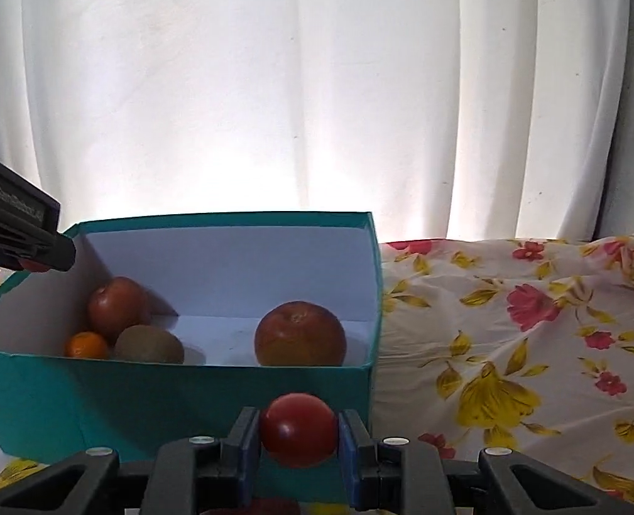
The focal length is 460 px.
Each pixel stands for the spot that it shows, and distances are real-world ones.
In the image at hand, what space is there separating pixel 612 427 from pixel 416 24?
419 mm

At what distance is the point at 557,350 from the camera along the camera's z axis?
1.258 feet

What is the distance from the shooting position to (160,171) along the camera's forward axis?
506 millimetres

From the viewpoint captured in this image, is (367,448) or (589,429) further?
(589,429)

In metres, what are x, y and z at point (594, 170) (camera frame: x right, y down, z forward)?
(0.365, -0.123, 0.535)

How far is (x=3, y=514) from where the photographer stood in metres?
0.053

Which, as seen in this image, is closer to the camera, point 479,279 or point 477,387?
point 477,387

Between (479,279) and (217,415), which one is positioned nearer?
(217,415)

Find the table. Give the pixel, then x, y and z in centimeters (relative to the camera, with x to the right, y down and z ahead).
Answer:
(541,362), at (19.6, 8.7, 36.9)

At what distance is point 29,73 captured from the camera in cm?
41.3

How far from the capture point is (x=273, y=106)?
19.32 inches

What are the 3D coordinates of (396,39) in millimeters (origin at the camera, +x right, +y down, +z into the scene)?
(84, -231, 455)

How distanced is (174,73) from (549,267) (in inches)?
18.71

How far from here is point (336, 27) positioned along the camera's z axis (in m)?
0.452

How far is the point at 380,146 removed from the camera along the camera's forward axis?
0.517 m

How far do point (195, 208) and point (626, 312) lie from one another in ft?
1.646

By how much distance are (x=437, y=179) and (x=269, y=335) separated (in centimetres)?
30.0

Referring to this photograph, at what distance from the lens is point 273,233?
40.8cm
